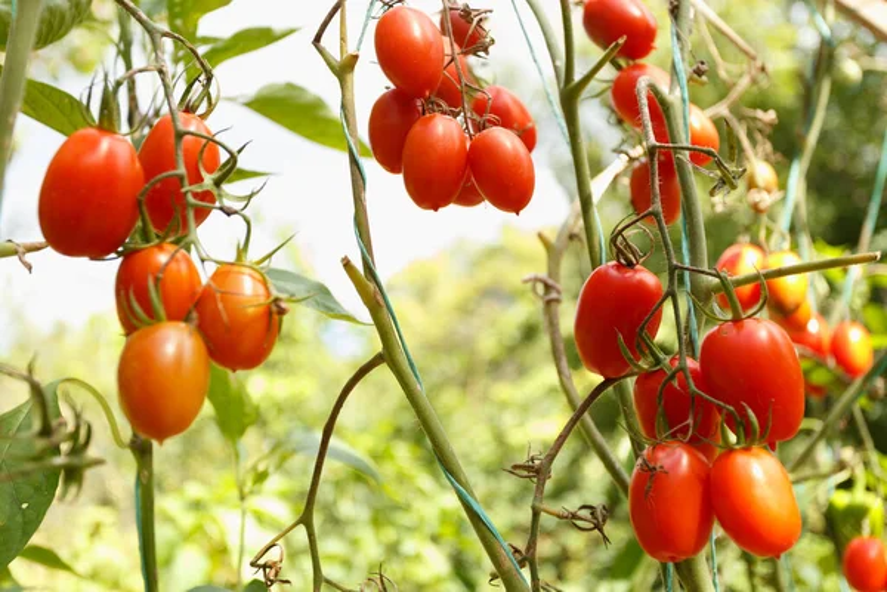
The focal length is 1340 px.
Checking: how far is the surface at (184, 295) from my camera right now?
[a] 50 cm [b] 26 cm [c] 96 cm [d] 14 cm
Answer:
a
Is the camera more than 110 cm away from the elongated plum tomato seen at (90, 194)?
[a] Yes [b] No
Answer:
b
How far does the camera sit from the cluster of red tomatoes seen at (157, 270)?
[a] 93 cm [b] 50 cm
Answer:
b
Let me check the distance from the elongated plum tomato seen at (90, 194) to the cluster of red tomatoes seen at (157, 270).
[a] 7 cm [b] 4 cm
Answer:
b
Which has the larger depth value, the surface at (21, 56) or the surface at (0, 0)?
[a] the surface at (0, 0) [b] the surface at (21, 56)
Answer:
a
